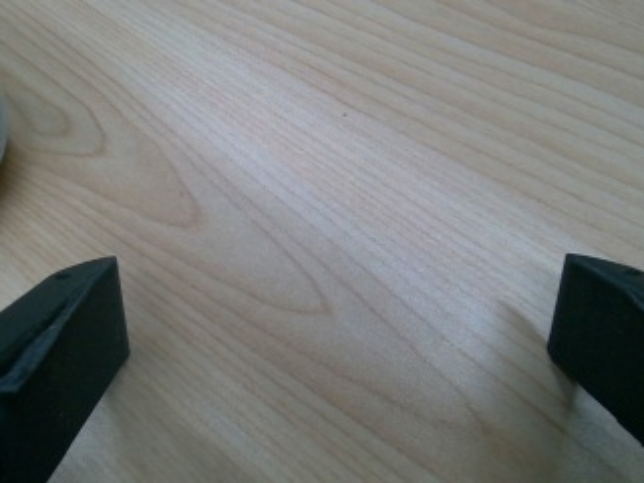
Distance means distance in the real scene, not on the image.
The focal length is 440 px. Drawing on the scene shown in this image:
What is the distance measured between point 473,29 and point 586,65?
0.038 m

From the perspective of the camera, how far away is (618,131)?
0.136 metres

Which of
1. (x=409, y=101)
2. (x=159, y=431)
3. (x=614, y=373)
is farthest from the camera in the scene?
(x=409, y=101)

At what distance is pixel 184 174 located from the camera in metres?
0.135

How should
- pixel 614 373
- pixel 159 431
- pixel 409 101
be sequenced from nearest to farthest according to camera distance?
pixel 614 373, pixel 159 431, pixel 409 101

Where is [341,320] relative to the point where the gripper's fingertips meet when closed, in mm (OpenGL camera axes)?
(3, -14, -1)

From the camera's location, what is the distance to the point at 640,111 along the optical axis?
0.139 meters

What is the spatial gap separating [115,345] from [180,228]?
5.0cm

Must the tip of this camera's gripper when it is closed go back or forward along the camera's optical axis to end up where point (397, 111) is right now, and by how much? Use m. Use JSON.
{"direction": "forward", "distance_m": 0.029}

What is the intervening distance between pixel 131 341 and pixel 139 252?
0.085ft

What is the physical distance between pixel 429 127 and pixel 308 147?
0.038 meters

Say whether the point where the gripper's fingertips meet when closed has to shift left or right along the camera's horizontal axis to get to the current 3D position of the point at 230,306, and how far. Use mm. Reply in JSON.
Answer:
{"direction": "left", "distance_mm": 27}

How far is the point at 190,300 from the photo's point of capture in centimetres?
11.7

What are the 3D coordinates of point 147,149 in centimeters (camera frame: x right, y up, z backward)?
(-5.7, 3.0, -14.0)

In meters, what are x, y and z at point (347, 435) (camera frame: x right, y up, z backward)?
(0.006, -0.045, -0.102)

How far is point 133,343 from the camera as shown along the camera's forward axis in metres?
0.113

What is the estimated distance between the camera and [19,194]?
5.30 inches

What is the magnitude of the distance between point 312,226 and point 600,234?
78mm

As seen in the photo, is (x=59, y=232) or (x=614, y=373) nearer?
(x=614, y=373)

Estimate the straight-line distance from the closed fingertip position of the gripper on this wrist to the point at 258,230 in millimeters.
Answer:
26

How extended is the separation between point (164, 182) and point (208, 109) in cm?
3.0

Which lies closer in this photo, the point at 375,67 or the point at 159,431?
the point at 159,431

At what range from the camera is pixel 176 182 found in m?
0.134

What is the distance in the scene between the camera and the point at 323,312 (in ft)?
0.377

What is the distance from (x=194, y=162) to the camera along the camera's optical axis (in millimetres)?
137

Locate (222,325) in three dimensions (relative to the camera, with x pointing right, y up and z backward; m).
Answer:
(-0.026, -0.022, -0.114)

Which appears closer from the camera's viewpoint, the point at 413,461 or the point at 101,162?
the point at 413,461
